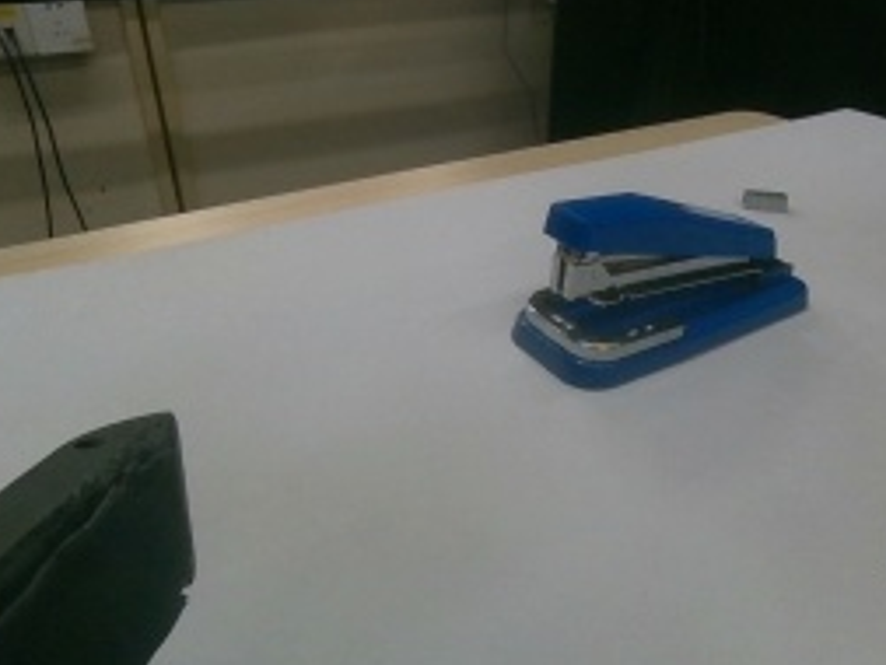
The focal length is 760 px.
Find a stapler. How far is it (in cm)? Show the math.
Position in the image: (670, 281)
Edge pixels: (521, 320), (763, 227)
Size in pixels = √((763 − 521)² + (320 − 227)²) = 259 px
Actual size ≈ 11.1 cm
Depth = focal length × actual size / size in pixels = 760 × 11.1 / 259 = 32.6 cm
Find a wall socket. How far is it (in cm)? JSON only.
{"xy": [50, 22], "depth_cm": 120.1}
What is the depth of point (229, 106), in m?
1.439
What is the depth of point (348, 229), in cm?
40.9
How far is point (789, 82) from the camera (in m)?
1.122
